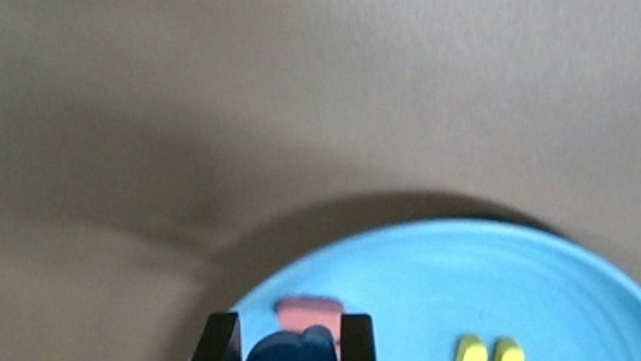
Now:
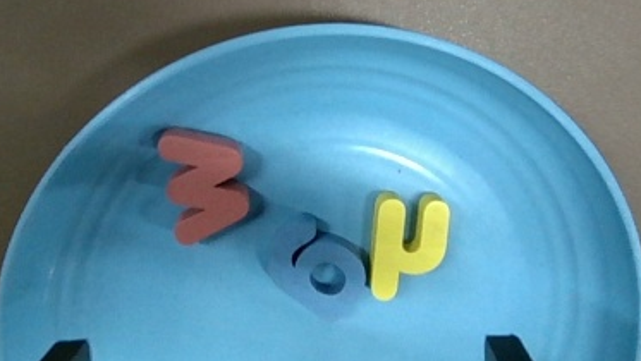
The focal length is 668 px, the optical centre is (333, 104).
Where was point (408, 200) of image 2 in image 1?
[488, 345]
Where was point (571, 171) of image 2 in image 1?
[631, 320]
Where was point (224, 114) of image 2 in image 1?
[327, 284]
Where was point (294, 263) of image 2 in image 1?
out of view
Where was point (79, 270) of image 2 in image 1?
out of view
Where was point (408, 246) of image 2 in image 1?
out of view
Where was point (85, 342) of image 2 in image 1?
on the gripper
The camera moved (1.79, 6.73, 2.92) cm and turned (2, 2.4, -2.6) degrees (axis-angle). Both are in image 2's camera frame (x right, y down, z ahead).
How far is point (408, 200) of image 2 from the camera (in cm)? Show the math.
Same point in image 1: (488, 345)
Lens distortion: small
With the camera's turn undone = (488, 345) rotated by (-2, -2.4, 2.6) degrees = (449, 376)
Parallax in y = 376 - 200 = 176 px
Pixels from centre = 376 - 104 = 272 px
Depth = (focal length * move down - pixels from centre * move ahead) / parallax = (668 * 6.73 - 272 * 2.92) / 176 = (4495.64 - 794.24) / 176 = 3701.4 / 176 = 21.0 cm
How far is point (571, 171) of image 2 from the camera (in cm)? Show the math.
Same point in image 1: (631, 320)
Lens distortion: small
With the camera's turn undone = (631, 320) rotated by (-2, -2.4, 2.6) degrees = (591, 355)
Parallax in y = 355 - 171 = 184 px
Pixels from centre = 355 - 104 = 251 px
Depth = (focal length * move down - pixels from centre * move ahead) / parallax = (668 * 6.73 - 251 * 2.92) / 184 = (4495.64 - 732.92) / 184 = 3762.72 / 184 = 20.4 cm
